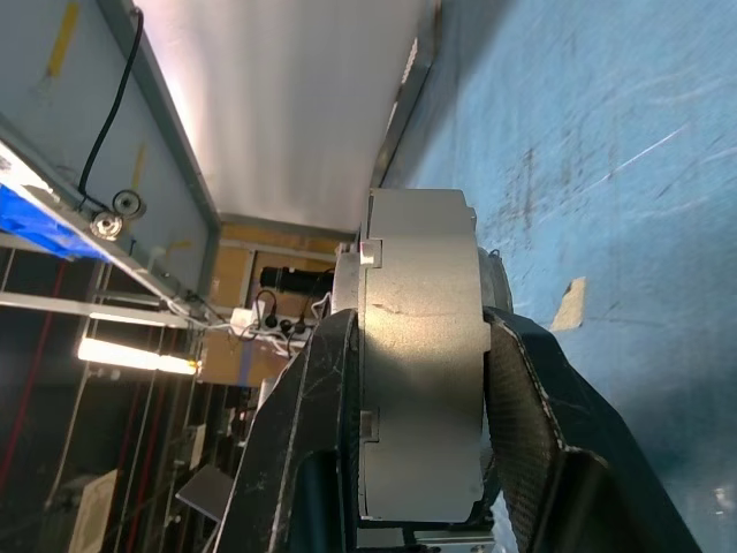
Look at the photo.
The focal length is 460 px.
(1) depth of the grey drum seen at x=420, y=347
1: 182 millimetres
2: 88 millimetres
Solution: 2
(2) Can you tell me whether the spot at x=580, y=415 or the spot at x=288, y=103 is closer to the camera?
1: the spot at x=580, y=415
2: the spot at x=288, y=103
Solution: 1
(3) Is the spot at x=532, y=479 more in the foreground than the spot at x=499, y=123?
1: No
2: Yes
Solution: 2
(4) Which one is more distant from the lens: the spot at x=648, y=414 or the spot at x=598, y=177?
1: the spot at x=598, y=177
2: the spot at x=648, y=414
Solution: 1
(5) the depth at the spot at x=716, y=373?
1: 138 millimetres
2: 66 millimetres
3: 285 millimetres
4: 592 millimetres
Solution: 1
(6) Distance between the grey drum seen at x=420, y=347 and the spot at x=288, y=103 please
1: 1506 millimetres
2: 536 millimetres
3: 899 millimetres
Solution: 3
